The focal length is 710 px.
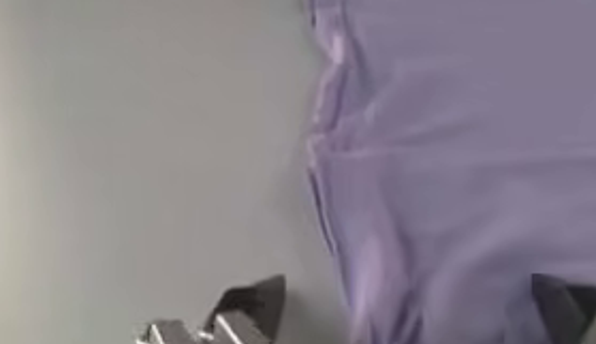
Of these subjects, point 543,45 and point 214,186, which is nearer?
point 214,186

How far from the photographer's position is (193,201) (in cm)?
29.1

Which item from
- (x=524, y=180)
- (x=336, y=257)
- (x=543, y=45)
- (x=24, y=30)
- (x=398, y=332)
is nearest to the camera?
(x=398, y=332)

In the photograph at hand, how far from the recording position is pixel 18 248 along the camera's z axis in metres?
0.273

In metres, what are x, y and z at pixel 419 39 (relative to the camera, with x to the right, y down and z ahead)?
(0.073, -0.079, 0.411)

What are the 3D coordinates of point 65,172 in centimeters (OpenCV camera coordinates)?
(-9.9, -0.1, 31.6)

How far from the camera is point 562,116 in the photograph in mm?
328

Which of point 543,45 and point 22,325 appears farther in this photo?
point 543,45

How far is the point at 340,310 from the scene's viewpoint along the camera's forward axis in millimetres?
234

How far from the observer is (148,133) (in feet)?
1.108

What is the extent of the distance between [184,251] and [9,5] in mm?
309

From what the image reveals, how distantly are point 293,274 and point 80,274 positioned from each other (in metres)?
0.075

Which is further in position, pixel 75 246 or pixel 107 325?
pixel 75 246

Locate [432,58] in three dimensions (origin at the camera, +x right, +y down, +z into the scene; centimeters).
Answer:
(7.6, -6.4, 38.8)

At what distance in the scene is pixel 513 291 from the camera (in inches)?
9.12

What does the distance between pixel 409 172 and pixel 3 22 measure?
1.005 ft

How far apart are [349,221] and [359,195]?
0.053 ft

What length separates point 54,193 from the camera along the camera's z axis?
302 millimetres

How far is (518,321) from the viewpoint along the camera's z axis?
224mm

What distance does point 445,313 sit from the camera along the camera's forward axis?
226 millimetres

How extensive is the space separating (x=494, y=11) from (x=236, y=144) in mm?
214

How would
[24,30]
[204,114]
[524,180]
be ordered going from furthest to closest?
1. [24,30]
2. [204,114]
3. [524,180]

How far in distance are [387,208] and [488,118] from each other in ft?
0.300
